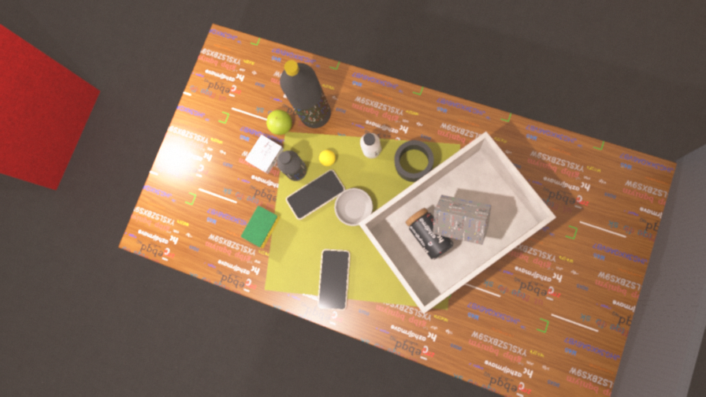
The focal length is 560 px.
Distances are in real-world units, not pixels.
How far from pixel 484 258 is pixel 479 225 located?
15.3cm

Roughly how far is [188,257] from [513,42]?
5.574 feet

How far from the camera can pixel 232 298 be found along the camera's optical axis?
2.370 metres

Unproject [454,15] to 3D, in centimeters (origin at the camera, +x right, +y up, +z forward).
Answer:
(45.1, 81.5, 249.2)

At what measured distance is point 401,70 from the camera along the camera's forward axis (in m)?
2.472

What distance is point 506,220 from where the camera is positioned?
142.6cm

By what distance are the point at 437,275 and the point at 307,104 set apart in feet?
1.760

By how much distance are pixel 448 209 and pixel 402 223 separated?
16.9 centimetres

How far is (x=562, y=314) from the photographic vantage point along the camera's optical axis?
1.374 meters

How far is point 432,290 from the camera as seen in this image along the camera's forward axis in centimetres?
141.4

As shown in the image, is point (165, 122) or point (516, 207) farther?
point (165, 122)

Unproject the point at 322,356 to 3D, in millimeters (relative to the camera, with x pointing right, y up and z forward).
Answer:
(-124, -645, 2287)

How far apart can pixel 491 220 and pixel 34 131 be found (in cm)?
190.3

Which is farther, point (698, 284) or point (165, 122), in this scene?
point (165, 122)

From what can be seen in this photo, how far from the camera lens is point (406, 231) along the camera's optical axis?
57.02 inches

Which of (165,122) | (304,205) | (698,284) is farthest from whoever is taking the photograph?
(165,122)

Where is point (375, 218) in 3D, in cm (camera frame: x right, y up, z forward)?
(5.5, -4.9, 136.8)

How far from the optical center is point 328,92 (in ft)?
5.065

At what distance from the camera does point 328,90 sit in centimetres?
154.5

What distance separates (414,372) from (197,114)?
4.370ft

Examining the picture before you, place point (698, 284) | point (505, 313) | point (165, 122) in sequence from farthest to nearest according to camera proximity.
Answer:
1. point (165, 122)
2. point (505, 313)
3. point (698, 284)

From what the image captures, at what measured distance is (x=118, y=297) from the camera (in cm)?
242.4

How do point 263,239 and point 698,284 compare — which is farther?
point 263,239
